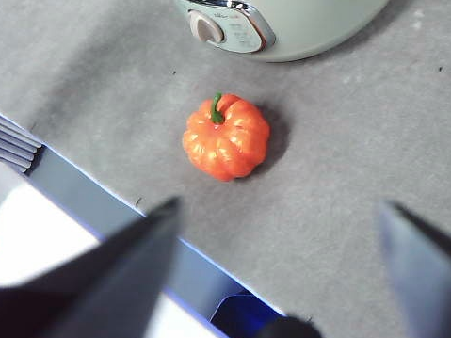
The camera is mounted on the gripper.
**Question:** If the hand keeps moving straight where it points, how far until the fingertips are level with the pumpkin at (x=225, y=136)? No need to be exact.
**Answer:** 9 in

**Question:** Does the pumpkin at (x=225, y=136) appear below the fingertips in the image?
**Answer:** no

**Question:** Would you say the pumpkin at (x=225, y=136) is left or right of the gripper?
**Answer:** left

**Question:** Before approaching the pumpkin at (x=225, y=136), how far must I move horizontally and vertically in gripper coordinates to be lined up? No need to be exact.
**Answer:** left 2 in / down 3 in

